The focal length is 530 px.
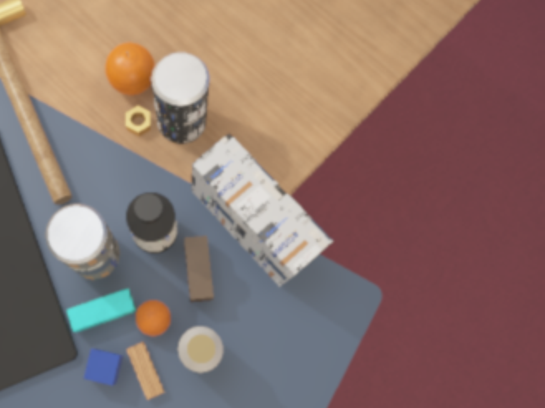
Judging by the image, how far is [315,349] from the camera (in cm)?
66.7

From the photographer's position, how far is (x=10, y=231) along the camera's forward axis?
2.083 ft

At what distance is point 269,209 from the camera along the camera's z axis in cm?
60.2

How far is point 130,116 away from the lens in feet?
2.286

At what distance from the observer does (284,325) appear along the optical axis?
669mm

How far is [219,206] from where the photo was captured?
2.096ft

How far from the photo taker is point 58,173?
656mm

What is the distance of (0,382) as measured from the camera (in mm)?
584
